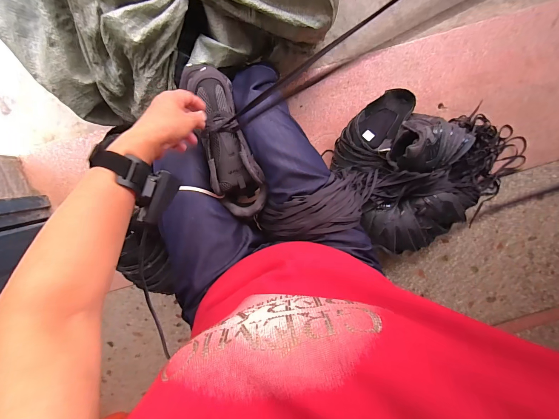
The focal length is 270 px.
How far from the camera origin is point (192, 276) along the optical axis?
45.1 centimetres

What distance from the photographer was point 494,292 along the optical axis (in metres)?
1.01

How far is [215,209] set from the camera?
1.533ft

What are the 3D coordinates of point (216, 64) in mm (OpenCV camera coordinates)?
(-143, -330, 624)

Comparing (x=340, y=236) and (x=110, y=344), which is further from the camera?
(x=110, y=344)

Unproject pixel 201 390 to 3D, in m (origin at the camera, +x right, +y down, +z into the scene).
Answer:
(-0.046, 0.107, 0.163)

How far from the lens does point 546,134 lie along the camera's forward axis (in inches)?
36.28

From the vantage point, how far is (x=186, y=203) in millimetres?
444

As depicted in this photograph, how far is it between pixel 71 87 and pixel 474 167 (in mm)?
1104

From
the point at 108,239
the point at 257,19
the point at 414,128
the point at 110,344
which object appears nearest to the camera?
the point at 108,239

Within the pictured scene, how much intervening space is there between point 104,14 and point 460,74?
3.223 feet

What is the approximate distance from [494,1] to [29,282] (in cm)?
131.8

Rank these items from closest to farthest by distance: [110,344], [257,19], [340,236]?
[340,236] → [257,19] → [110,344]

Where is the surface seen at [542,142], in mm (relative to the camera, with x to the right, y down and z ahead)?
(887, -226, 927)

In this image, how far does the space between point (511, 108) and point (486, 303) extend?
698 millimetres

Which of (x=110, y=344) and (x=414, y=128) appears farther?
(x=110, y=344)

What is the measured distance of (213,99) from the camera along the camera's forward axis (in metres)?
0.44

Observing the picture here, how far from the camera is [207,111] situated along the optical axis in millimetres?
443

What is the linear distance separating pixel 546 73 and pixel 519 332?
0.94m

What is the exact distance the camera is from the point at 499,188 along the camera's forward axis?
965 mm

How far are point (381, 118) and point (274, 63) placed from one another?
1.177 ft

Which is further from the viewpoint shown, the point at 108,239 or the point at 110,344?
the point at 110,344

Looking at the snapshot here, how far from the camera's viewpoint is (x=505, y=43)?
87.3cm
